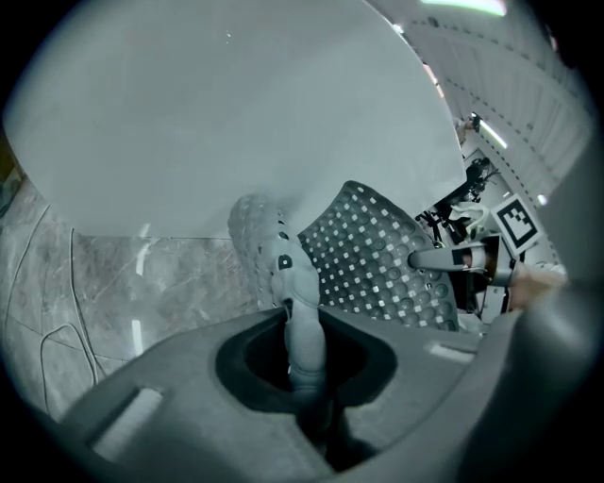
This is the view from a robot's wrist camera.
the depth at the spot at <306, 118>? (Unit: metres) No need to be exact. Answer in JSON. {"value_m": 0.17}
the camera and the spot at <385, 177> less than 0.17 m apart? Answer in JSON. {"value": false}
